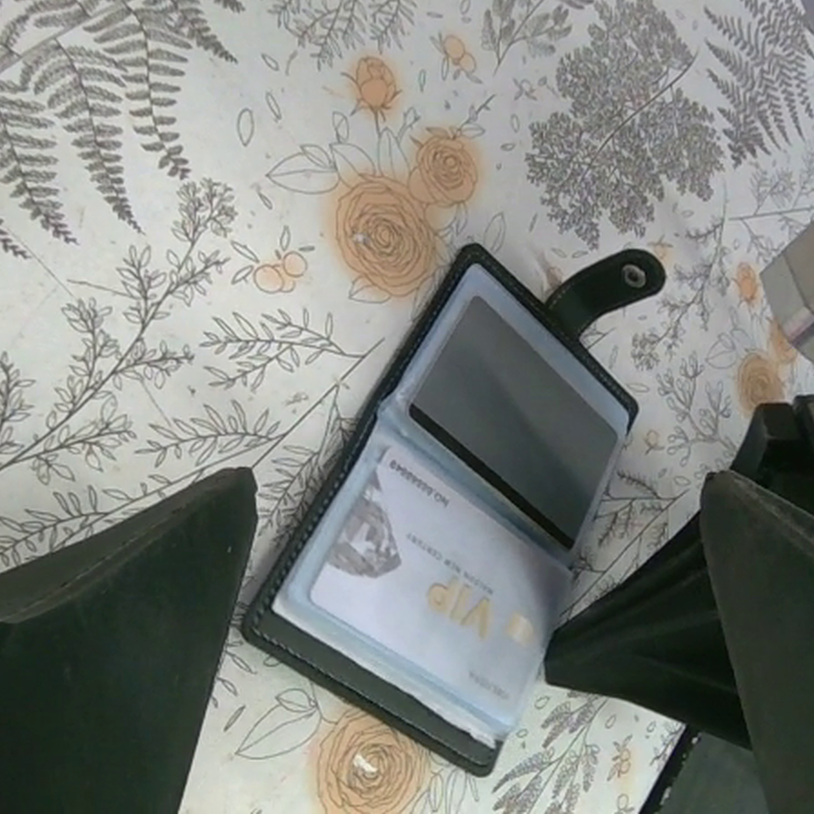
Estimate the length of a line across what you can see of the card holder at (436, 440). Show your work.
Actual span ≈ 16.8 cm
Edge pixels: (360, 706), (576, 274)
Apparent span = √((576 − 360)² + (706 − 274)²) = 483 px
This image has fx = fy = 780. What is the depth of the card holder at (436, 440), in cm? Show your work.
Depth = focal length × actual span / apparent span = 780 × 16.8 / 483 = 27.1 cm
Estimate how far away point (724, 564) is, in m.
0.136
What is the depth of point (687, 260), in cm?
37.5
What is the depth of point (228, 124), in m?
0.243
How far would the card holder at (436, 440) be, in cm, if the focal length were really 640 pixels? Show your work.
Depth = focal length × actual span / apparent span = 640 × 16.8 / 483 = 22.3 cm
